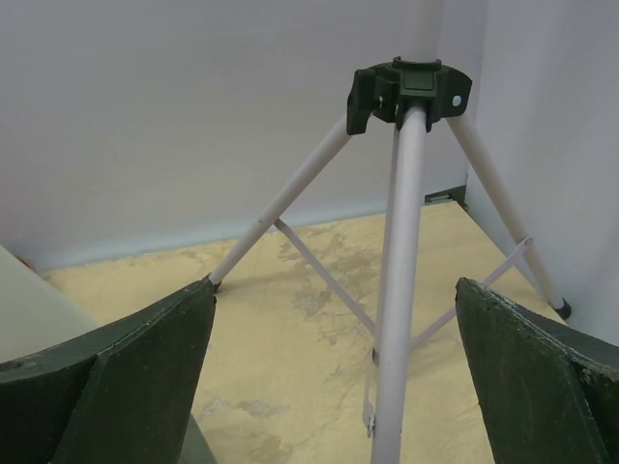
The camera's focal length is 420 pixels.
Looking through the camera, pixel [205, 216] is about 56.9 centimeters away.
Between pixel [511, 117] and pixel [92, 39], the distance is 46.5 centimeters.
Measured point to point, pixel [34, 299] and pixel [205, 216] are 27.2 centimeters apart.
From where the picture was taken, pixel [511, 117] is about 48.0 centimeters away.
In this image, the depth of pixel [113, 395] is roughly 6.7 centimeters.
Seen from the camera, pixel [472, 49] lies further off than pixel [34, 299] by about 19.2 centimeters.
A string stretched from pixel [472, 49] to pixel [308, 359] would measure 41.5 centimeters.
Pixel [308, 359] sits 37.7 centimeters from the camera.
